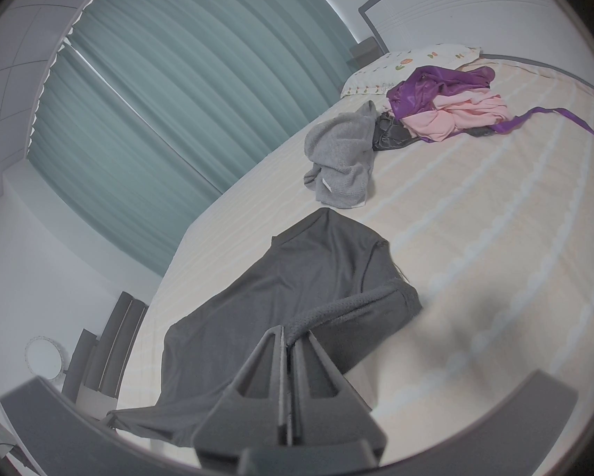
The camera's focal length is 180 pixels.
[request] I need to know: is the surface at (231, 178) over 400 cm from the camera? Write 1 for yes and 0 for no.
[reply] 0
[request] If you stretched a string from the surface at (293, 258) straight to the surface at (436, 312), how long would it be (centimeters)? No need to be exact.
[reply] approx 23 cm
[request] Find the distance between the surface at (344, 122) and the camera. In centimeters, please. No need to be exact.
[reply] Looks like 34 cm.
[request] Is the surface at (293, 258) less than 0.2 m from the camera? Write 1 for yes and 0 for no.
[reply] 0
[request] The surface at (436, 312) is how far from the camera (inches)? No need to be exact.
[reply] Close to 6 in.
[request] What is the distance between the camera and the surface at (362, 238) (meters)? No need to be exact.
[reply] Looks like 0.26 m.
